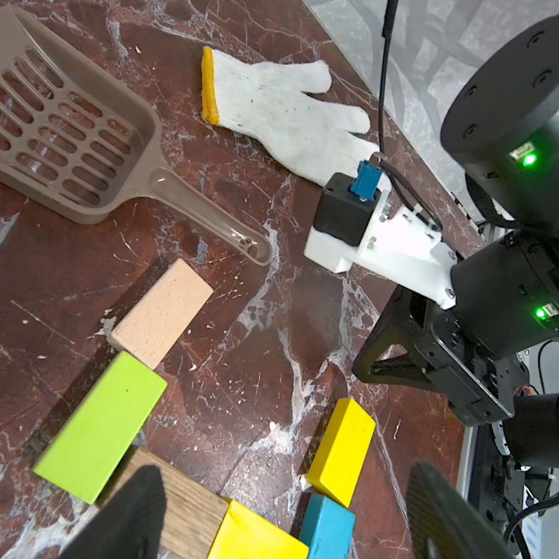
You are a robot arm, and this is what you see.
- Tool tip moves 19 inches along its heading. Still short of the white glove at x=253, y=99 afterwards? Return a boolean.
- False
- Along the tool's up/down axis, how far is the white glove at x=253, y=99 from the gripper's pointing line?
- Up: 2.8 inches
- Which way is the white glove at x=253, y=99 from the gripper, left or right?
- Left
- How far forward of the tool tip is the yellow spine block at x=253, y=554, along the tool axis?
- 2.0 inches
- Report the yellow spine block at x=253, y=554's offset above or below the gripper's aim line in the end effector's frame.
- Down: 5.1 inches
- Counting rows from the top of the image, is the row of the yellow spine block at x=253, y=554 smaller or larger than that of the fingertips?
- Larger
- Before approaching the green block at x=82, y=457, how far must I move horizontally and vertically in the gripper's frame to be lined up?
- Left: 3.7 inches, down: 2.3 inches
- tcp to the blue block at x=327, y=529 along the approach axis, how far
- 3.0 inches
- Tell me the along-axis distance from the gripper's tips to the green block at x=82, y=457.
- 2.1 inches
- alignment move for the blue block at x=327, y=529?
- Right: 1.0 inches, down: 5.9 inches
